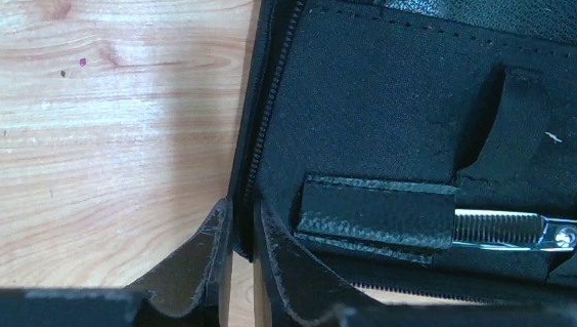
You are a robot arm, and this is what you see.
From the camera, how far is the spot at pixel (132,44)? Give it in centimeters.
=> Around 13 centimeters.
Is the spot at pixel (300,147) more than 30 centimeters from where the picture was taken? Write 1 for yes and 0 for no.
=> 0
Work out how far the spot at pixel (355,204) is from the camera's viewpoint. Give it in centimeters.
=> Around 15 centimeters.
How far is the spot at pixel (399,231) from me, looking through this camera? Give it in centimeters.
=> Around 16 centimeters.
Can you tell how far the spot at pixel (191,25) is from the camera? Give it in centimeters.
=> Around 13 centimeters.
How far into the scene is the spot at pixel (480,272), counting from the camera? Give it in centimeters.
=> Around 17 centimeters.
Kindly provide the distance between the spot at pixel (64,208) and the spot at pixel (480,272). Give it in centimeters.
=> Around 15 centimeters.
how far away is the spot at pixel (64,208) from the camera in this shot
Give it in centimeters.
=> Around 15 centimeters.
